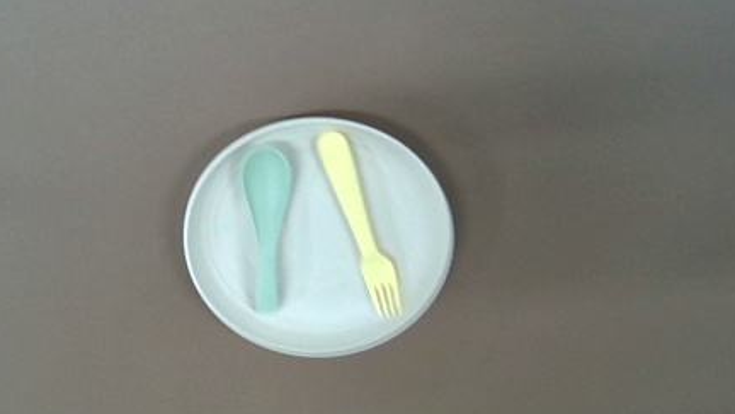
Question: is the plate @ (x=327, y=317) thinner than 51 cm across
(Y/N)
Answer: Y.

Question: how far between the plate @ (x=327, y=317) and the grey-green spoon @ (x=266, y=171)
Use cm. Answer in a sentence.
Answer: Measured point to point, the plate @ (x=327, y=317) and the grey-green spoon @ (x=266, y=171) are 13.8 cm apart.

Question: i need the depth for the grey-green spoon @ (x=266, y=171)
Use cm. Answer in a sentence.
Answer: The camera sees the grey-green spoon @ (x=266, y=171) at a depth of 48.2 cm.

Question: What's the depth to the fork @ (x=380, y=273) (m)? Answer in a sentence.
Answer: The z-distance from the camera to the fork @ (x=380, y=273) is 0.520 m.

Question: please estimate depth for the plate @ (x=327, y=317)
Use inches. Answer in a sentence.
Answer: The distance between the lens and the plate @ (x=327, y=317) is 21.4 in.

